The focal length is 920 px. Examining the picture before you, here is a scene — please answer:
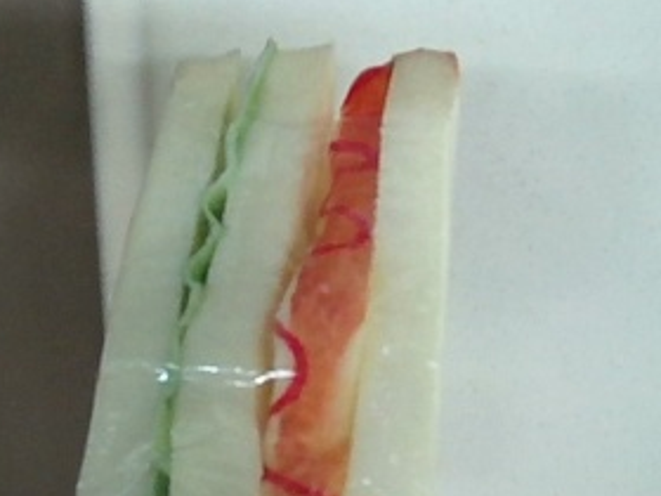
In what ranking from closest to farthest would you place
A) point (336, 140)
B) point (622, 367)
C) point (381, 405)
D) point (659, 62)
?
point (381, 405)
point (336, 140)
point (659, 62)
point (622, 367)

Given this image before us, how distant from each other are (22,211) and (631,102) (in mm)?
156

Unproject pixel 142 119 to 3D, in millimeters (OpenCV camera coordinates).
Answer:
(-45, -31, 229)

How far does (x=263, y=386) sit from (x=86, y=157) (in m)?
0.130

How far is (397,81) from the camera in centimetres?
15.8

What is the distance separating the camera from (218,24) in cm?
22.3

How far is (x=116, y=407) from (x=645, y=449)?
183mm

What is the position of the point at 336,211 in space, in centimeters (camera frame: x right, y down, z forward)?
(0.1, -0.5, 13.8)

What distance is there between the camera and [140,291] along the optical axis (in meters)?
0.137

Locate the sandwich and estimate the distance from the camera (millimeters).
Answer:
[272,461], 115 millimeters

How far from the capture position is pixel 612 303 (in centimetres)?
24.4

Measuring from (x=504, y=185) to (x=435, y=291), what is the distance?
108 mm

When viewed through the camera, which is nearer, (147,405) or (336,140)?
(147,405)

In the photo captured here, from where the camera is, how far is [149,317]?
0.134m

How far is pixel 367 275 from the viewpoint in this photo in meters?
0.130

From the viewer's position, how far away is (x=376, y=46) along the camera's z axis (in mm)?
224

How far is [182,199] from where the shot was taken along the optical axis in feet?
0.481

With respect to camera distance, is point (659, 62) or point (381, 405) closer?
point (381, 405)
